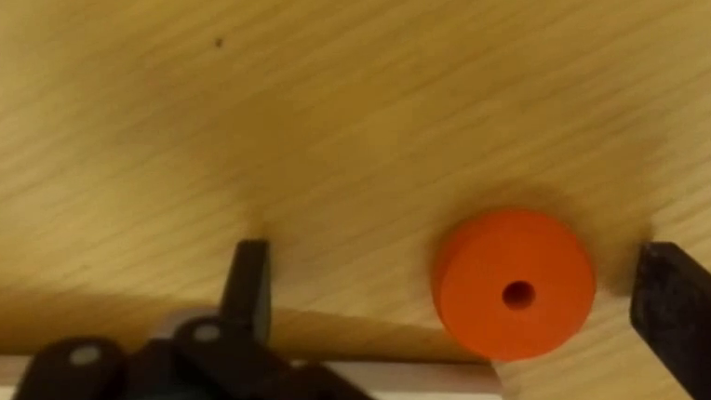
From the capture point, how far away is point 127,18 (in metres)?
0.14

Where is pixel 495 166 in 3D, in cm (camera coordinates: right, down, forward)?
(3.2, -0.8, 15.7)

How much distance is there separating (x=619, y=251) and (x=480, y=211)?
35 millimetres

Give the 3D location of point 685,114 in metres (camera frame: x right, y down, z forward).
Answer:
(0.073, -0.019, 0.153)

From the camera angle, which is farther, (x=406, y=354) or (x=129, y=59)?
(x=406, y=354)

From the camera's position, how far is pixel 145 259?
165 mm

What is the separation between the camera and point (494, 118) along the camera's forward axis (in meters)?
0.15

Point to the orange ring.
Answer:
(516, 286)

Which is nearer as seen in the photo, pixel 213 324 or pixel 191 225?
pixel 213 324

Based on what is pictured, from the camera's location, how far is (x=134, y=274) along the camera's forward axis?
16.6 cm

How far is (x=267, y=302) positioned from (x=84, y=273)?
0.172ft

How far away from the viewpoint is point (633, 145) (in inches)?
6.14

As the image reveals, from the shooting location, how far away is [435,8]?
142 millimetres

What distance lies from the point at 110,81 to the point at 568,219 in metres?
0.11

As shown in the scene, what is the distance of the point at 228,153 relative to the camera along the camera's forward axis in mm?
154

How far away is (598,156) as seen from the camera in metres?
0.16

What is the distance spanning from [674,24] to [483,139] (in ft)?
0.15
